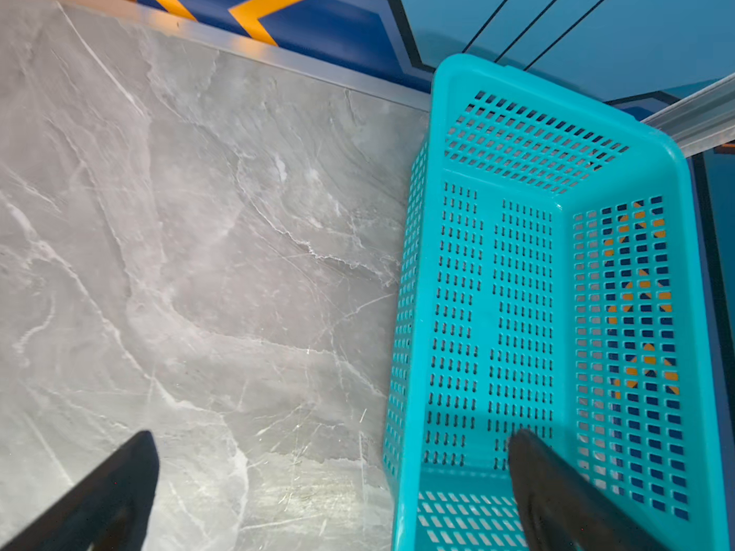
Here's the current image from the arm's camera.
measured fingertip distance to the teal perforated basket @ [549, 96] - 32 centimetres
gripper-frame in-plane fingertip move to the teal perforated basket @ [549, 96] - right: 18 centimetres; up: 6 centimetres
